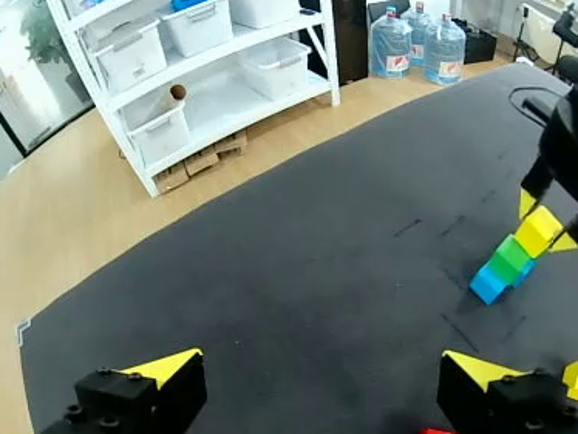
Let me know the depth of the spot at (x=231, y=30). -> ~122.5 centimetres
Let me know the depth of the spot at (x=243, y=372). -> ~27.6 centimetres
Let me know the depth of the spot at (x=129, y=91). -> ~114.4 centimetres
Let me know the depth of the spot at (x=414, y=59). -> ~188.5 centimetres
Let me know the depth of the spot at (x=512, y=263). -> ~23.7 centimetres
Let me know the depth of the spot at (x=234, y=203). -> ~41.1 centimetres
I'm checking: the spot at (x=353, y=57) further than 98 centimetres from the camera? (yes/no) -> Yes
